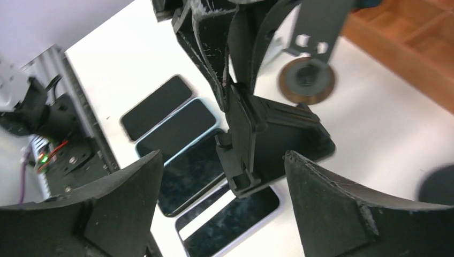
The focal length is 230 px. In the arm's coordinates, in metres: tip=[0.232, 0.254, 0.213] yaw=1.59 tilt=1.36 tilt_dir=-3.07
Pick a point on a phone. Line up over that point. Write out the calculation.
Phone: at (172, 95)
Going straight down, the gripper lands at: (245, 185)
Error right in the picture ≈ -0.149 m
Error up in the picture ≈ 0.202 m
Picture right, in the arm's axes = (cos(yaw), sin(yaw)) = (cos(1.59), sin(1.59)) = (-0.019, 1.000)
Picture up, in the arm's axes = (-sin(yaw), cos(yaw)) = (-1.000, -0.019)
Move = error right × picture right + error up × picture up = -0.149 × (-0.019, 1.000) + 0.202 × (-1.000, -0.019) = (-0.199, -0.153) m
Target = tip + move = (0.232, 0.254) + (-0.199, -0.153) = (0.033, 0.101) m
Distance to move = √((-0.199)² + (-0.153)²) = 0.251 m
Lined up before the move (within 0.02 m)? 0.251 ≥ 0.02, so no
